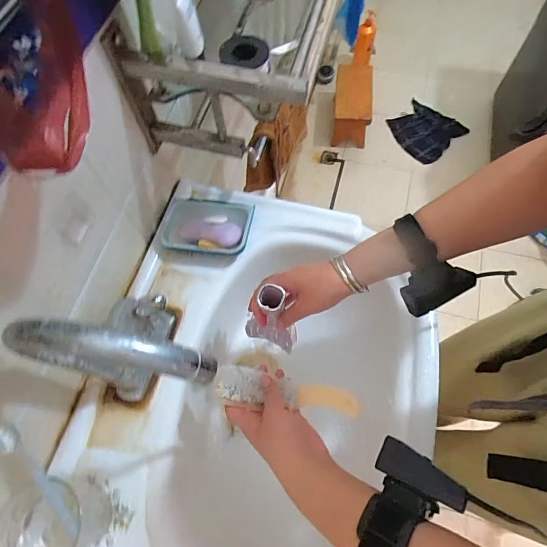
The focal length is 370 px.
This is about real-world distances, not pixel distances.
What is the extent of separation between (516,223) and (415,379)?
0.234 meters

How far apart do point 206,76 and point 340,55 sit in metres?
2.399

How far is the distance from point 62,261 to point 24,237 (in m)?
0.059

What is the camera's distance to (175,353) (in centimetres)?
25.7

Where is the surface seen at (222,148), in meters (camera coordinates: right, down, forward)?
(-0.070, -0.172, 0.500)

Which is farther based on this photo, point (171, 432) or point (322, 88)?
point (322, 88)

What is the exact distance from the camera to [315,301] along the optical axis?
16.32 inches

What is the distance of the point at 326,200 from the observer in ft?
6.398

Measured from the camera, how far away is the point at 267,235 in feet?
1.946

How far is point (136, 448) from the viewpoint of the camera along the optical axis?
0.459m

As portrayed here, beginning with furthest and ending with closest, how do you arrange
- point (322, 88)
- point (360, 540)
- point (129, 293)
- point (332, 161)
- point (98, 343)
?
point (322, 88) > point (332, 161) > point (129, 293) > point (360, 540) > point (98, 343)

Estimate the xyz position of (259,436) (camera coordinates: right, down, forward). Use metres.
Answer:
(-0.014, 0.163, 0.364)

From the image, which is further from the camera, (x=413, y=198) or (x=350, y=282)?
(x=413, y=198)

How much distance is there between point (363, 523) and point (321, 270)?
9.39 inches

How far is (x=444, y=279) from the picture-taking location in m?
0.382

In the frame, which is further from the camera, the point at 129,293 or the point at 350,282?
the point at 129,293

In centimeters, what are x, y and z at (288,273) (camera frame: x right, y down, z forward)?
(1.8, 0.0, 43.2)

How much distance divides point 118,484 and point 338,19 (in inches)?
59.35

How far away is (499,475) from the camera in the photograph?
1.642 ft

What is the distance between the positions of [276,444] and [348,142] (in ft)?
6.178

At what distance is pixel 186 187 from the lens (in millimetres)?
645

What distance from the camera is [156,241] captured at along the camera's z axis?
1.910 feet

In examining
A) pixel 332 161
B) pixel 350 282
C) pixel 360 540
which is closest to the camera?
pixel 360 540
